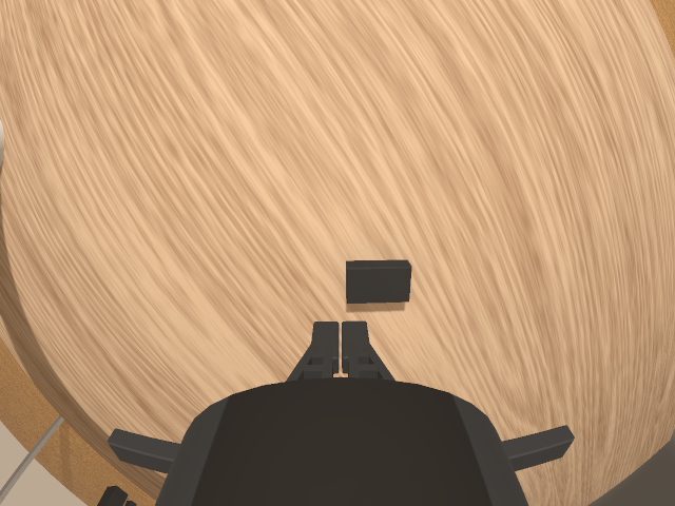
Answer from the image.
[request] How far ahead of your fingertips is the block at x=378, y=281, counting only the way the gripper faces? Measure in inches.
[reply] 5.6
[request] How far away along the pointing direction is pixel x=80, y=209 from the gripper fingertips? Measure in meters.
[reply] 0.163
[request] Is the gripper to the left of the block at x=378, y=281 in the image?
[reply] yep
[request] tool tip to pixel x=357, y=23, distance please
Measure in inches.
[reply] 9.8
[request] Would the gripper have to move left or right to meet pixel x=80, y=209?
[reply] left
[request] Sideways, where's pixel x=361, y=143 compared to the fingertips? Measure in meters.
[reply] 0.018 to the right
